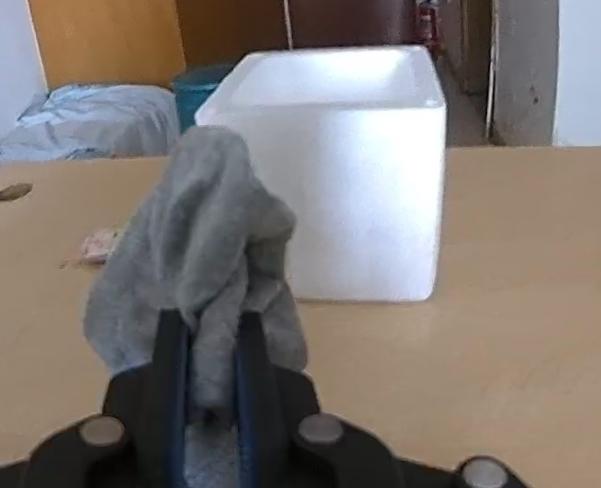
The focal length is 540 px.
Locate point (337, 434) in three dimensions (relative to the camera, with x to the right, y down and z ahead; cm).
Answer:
(0.6, 2.8, 7.7)

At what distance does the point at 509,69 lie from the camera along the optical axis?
80.88 inches

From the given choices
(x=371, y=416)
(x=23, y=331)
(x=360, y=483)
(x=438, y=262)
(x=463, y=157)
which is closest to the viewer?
(x=360, y=483)

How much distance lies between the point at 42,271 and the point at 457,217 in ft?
1.370

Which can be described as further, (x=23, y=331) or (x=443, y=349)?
(x=23, y=331)

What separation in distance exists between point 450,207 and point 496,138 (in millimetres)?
2060

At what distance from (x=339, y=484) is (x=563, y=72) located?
176.0 cm

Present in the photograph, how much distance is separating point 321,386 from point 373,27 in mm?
3950

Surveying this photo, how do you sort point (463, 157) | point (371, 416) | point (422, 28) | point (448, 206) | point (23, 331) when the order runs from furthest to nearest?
point (422, 28) > point (463, 157) > point (448, 206) > point (23, 331) > point (371, 416)

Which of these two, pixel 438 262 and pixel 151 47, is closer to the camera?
pixel 438 262

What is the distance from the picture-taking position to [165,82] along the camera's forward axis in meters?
1.773

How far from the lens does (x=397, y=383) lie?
13.82 inches

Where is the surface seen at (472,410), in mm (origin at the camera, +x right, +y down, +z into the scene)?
(113, 108, 323)

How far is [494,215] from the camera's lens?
0.518 meters

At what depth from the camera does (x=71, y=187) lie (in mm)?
652

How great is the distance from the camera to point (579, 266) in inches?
17.12

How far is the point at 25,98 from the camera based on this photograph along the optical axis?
5.504 feet

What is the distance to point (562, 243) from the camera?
1.531 feet

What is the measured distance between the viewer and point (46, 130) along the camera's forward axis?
5.060ft

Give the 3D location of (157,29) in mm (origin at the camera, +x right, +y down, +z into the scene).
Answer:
(-470, -726, 1667)

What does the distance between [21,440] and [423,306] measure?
31.2 centimetres

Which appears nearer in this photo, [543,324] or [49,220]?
[543,324]

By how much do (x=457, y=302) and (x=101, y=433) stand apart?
378mm
